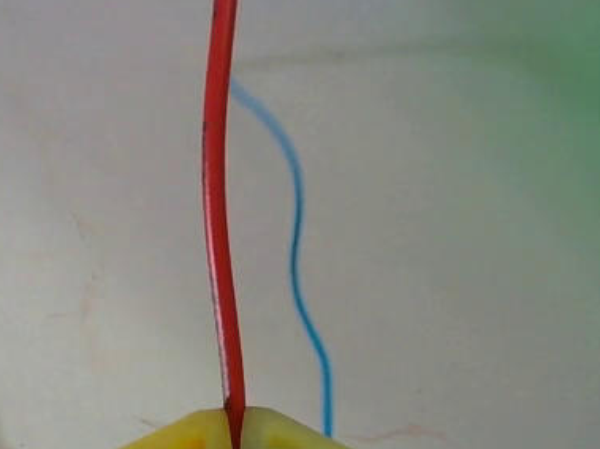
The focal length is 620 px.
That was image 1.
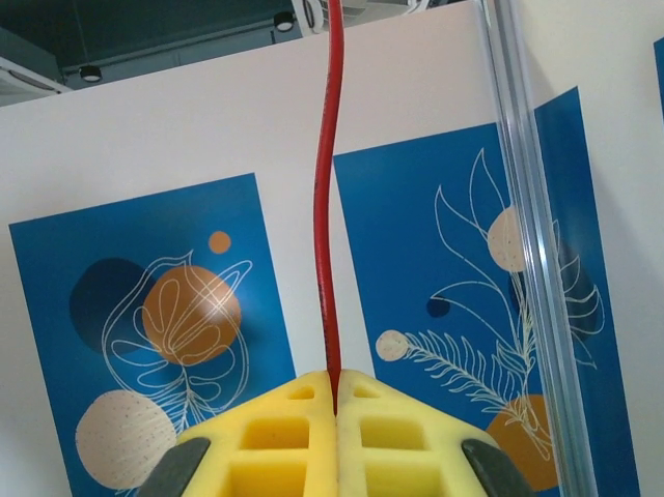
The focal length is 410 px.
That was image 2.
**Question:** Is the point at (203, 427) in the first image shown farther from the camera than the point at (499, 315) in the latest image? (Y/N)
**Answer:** N

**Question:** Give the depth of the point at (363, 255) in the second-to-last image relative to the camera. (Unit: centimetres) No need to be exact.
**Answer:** 20

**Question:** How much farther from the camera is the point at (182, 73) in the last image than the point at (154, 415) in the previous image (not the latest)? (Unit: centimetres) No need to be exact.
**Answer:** 45

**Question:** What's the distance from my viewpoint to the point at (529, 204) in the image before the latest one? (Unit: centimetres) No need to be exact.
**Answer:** 21

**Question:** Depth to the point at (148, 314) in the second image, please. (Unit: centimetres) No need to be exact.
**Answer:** 66

